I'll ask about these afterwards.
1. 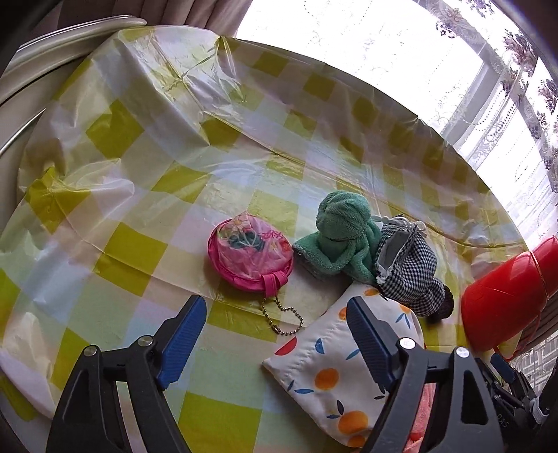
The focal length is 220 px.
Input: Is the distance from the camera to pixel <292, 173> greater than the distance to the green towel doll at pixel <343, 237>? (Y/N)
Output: Y
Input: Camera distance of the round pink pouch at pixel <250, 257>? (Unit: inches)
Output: 6.8 inches
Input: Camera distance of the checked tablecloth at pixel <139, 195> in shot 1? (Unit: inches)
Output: 7.7 inches
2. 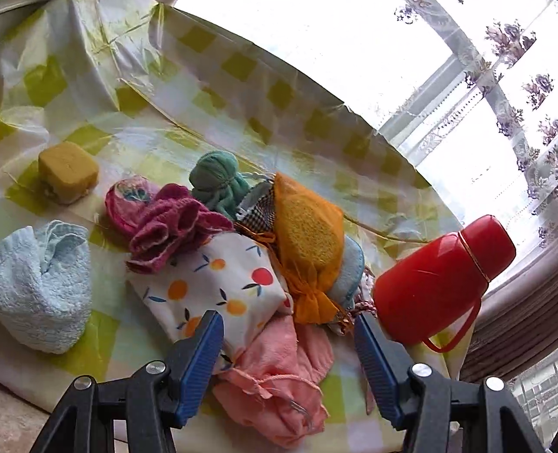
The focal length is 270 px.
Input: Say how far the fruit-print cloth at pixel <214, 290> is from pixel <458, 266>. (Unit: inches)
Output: 12.2 inches
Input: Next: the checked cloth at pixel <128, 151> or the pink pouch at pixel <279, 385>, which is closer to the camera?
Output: the pink pouch
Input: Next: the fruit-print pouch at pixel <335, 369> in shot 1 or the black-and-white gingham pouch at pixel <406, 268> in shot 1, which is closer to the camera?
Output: the fruit-print pouch
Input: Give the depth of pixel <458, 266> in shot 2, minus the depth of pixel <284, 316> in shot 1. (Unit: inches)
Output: 5.0 inches
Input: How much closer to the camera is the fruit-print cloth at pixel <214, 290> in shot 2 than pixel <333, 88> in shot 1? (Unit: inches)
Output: 6.3 inches
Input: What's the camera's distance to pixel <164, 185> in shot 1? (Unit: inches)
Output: 8.4 inches
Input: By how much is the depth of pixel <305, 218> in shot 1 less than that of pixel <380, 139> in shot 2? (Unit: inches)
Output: 13.6 inches
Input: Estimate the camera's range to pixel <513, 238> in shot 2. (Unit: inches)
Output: 34.5 inches
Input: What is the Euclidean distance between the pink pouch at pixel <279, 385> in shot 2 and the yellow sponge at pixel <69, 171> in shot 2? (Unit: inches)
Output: 9.9 inches
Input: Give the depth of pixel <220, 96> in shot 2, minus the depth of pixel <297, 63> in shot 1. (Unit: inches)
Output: 5.6 inches
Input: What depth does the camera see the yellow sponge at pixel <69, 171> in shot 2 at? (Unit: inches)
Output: 7.3 inches
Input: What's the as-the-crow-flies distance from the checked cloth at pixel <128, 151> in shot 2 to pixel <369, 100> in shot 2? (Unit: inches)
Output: 24.6 inches
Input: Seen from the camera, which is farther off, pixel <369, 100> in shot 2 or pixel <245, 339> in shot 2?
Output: pixel <369, 100> in shot 2
